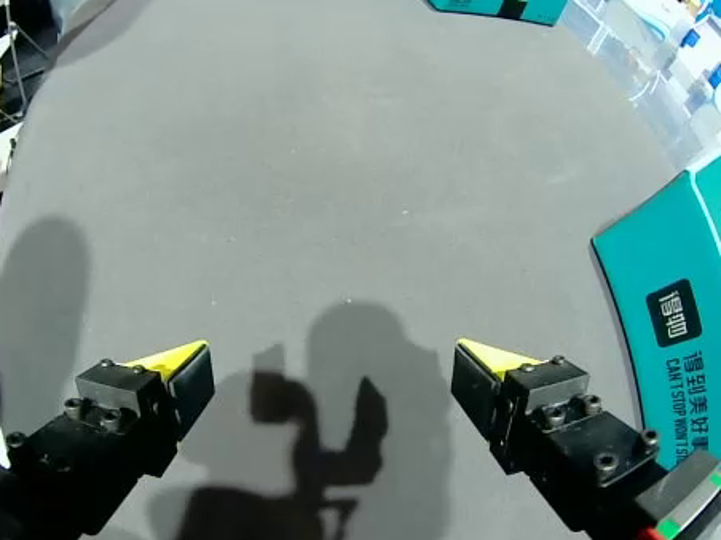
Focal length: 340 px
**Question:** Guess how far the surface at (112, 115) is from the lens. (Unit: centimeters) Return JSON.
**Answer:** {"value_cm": 26.1}

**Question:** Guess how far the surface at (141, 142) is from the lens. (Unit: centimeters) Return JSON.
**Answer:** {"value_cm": 25.8}

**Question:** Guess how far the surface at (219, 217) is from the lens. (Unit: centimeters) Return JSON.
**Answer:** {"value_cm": 24.9}

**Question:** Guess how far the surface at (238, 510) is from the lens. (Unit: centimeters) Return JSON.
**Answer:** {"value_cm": 18.5}

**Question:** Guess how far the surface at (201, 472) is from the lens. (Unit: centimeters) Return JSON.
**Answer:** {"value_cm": 19.0}

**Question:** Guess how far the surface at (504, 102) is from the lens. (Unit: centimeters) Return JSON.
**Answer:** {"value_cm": 34.5}

